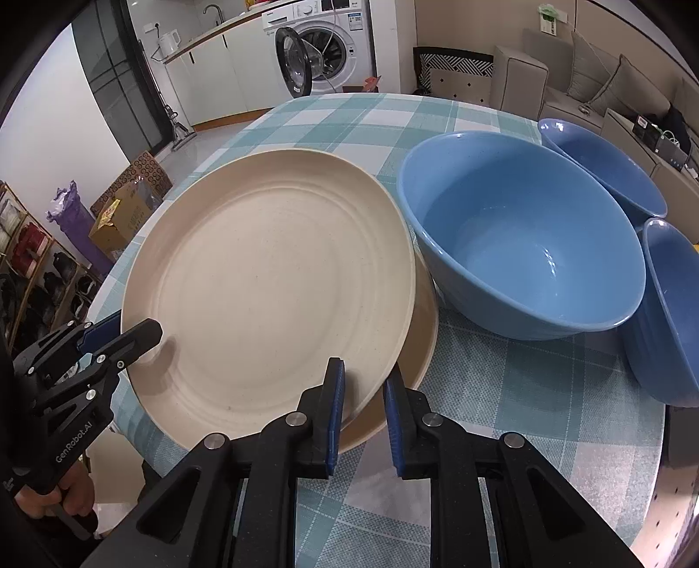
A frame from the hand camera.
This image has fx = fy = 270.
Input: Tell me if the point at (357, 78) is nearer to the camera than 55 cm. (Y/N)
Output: N
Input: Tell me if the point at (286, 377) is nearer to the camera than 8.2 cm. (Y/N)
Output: N
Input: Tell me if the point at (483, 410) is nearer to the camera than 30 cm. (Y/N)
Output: Y
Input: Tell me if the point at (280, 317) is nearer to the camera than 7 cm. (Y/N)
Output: N
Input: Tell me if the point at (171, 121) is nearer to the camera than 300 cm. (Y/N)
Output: Y
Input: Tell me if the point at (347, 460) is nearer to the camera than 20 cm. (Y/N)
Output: Y
